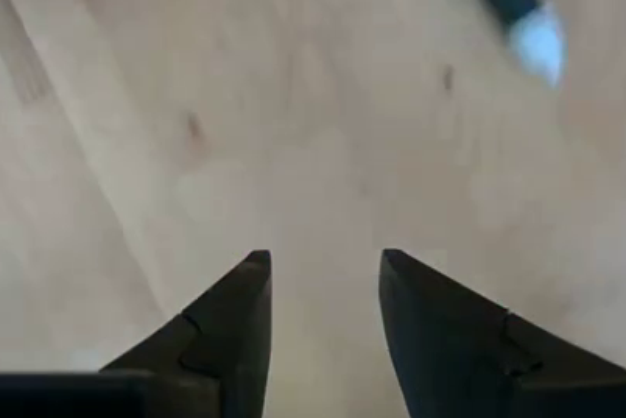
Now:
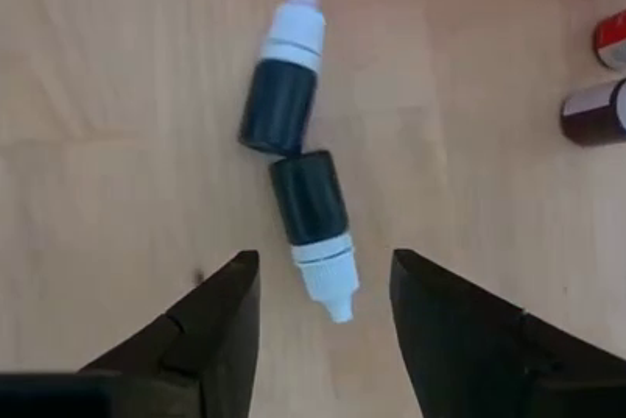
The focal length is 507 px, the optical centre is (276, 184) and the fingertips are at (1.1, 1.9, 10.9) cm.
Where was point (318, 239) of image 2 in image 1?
[517, 18]
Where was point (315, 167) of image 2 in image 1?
out of view
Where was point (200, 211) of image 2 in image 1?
[437, 31]
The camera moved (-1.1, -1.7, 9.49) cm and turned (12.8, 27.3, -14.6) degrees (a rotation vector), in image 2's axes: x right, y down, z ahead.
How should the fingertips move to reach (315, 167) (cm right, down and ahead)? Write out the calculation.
Match in image 1: out of view, so can't triangulate
Estimated depth: about 13.7 cm
Right of the camera = (x - centre x) * depth / focal length = (315 - 276) * 13.7 / 507 = 1.1 cm
Down from the camera = (y - centre y) * depth / focal length = (167 - 184) * 13.7 / 507 = -0.5 cm
From the fingertips = (right, down, depth) - fingertips = (1.1, -0.5, 13.7) - (1.1, 1.9, 10.9) = (0.0, -2.4, 2.8) cm
Between the fingers? no
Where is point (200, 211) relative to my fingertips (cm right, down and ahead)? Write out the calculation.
Match in image 1: (437, 31)
Lens distortion: small
Without the rotation = (437, 31) rotated by (-12.8, -27.3, 14.6) degrees = (207, 165)
Shift in y = 165 - 211 = -46 px
Pixels from centre = 165 - 184 = -19 px
Depth = (focal length * move down - pixels from centre * move ahead) / shift = (507 * (-1.7) - (-19) * 9.49) / (-46) = (-861.9 - (-180.31)) / (-46) = -681.59 / (-46) = 14.8 cm
Right of the camera = (x - centre x) * depth / focal length = (200 - 276) * 14.8 / 507 = -2.2 cm
Down from the camera = (y - centre y) * depth / focal length = (211 - 184) * 14.8 / 507 = 0.8 cm
From the fingertips = (right, down, depth) - fingertips = (-2.2, 0.8, 14.8) - (1.1, 1.9, 10.9) = (-3.3, -1.1, 3.9) cm
Between the fingers? no
